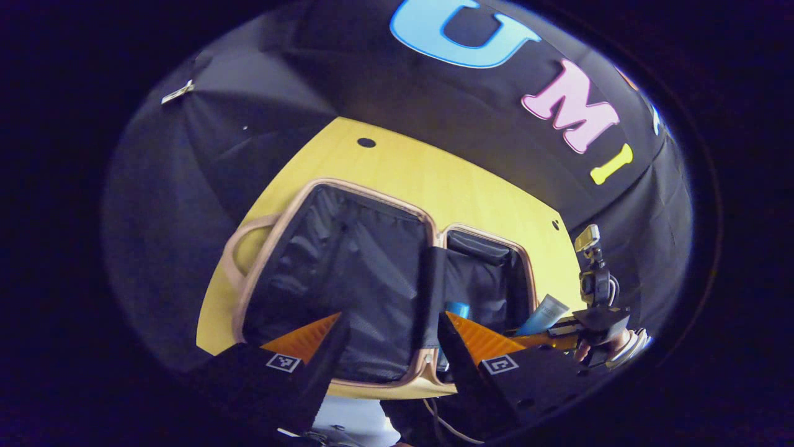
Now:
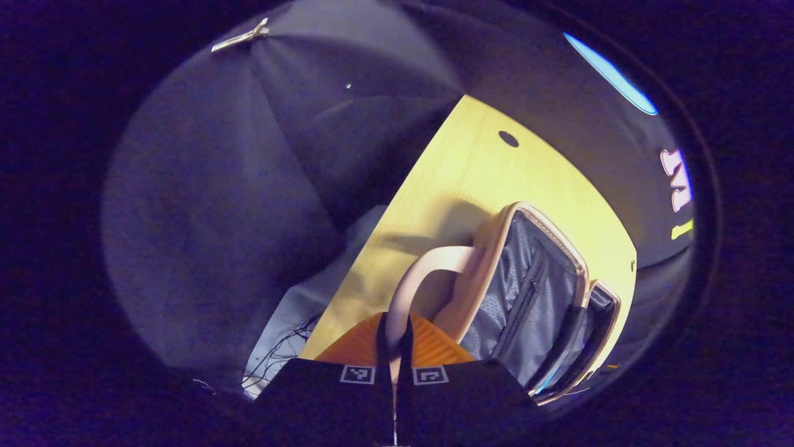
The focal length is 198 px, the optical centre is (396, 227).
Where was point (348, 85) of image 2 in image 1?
[245, 127]
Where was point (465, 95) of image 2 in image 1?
[338, 117]
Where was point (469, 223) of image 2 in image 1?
hidden
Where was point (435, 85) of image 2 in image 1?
[311, 115]
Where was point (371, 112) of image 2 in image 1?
[265, 145]
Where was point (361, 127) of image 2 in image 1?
[259, 158]
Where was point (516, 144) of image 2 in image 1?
[373, 145]
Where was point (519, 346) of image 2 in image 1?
[363, 281]
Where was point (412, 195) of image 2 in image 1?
[274, 191]
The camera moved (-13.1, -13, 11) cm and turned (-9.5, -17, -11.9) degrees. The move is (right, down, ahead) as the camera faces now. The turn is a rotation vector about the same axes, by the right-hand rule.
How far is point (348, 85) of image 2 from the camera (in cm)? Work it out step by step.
Same point in image 1: (245, 127)
Lens distortion: too large to triangulate
Depth by eye ≈ 31.0 cm
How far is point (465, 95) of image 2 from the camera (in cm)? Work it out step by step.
Same point in image 1: (338, 117)
Lens distortion: too large to triangulate
Depth by eye ≈ 39.9 cm
